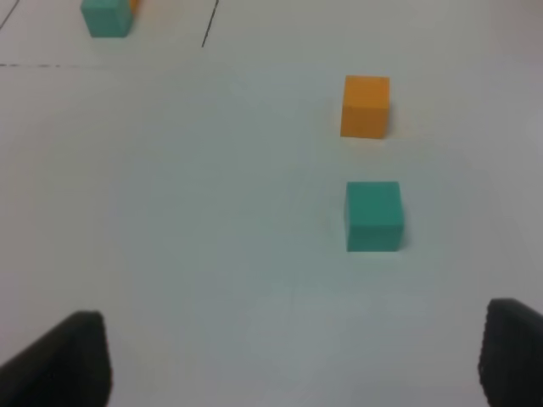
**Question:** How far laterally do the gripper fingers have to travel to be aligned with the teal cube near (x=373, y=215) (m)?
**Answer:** right by 0.079 metres

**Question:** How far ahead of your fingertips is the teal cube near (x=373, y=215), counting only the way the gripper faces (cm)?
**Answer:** 24.8 centimetres

